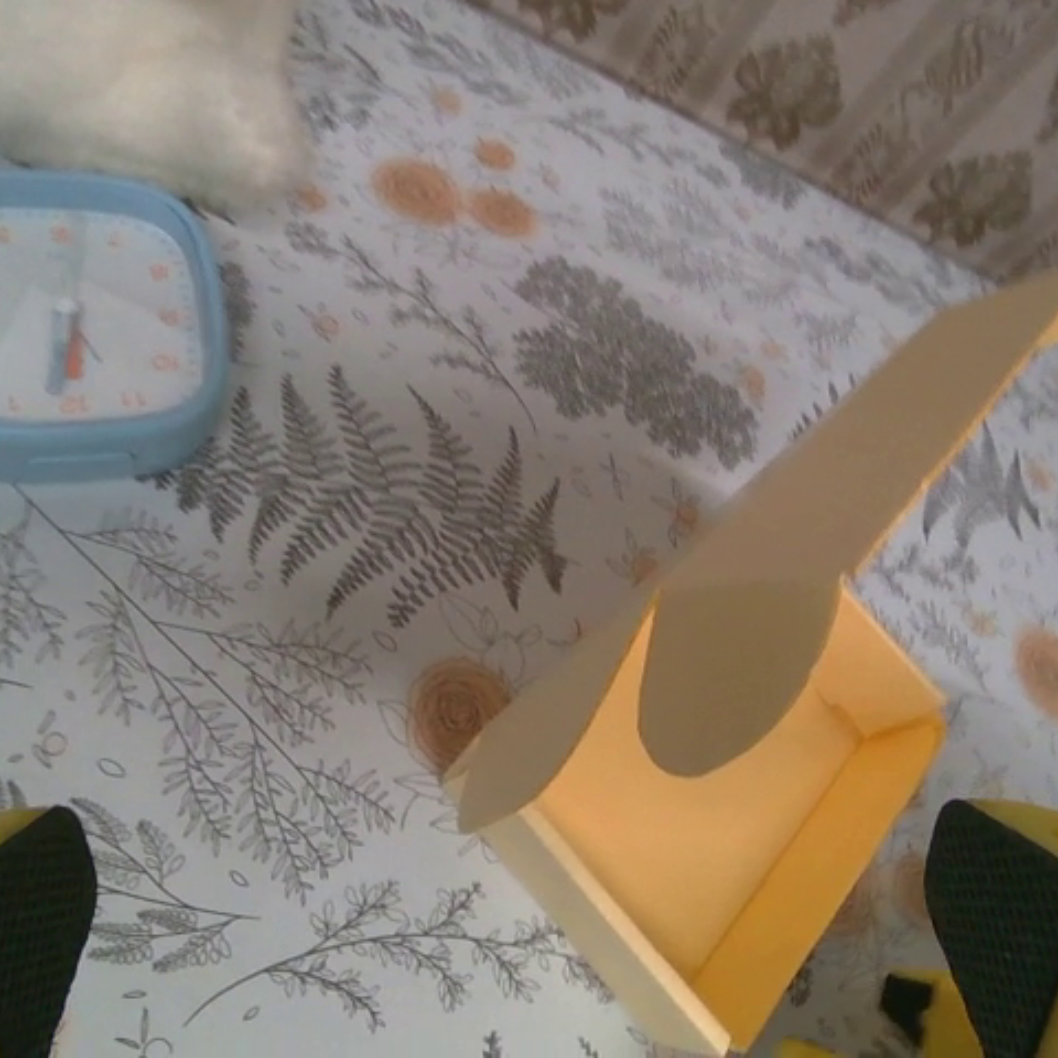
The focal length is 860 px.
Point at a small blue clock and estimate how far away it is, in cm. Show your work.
Pixel: (58, 320)
Edges: (57, 173), (57, 479)
Apparent size = 479 - 173 = 306 px
True size ≈ 9.5 cm
Distance = focal length × true size / apparent size = 860 × 9.5 / 306 = 26.7 cm
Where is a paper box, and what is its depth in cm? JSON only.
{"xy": [710, 860], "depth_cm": 29.1}
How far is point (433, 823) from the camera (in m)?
0.265
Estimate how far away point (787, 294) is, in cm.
45.3
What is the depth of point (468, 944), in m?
0.253
